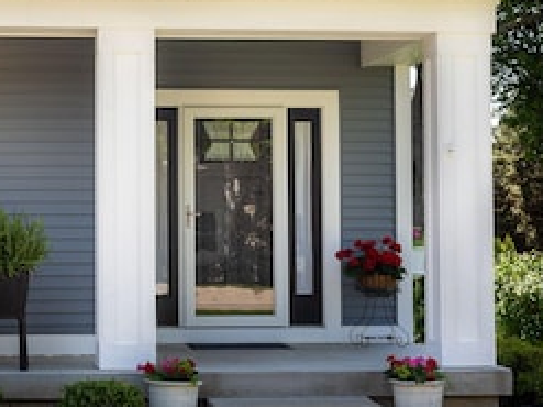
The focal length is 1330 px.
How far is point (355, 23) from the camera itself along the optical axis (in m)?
9.13

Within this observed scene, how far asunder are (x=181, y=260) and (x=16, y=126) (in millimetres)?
1911

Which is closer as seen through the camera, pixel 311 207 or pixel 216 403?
pixel 216 403

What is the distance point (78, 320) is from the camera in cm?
1032

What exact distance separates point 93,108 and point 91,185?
2.01ft

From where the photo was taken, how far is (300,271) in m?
11.4

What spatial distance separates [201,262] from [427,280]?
2.47 metres

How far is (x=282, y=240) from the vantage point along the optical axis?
11.3m

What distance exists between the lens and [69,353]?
33.6ft

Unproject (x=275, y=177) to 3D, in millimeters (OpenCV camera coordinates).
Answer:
(35, -224, 11310)

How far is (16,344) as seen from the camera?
10.3m

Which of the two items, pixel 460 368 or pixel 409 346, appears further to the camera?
pixel 409 346

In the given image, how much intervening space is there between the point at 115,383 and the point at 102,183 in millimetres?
1391

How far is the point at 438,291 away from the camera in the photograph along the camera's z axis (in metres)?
9.29

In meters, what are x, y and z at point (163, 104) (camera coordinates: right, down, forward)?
(-0.90, -0.83, 11.07)

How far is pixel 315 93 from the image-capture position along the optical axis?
1122 centimetres

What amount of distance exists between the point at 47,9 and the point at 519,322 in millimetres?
5842

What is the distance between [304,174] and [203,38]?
6.13 ft

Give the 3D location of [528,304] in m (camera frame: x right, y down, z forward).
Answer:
(2.33, 0.91, 12.55)

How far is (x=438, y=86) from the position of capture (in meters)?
9.27
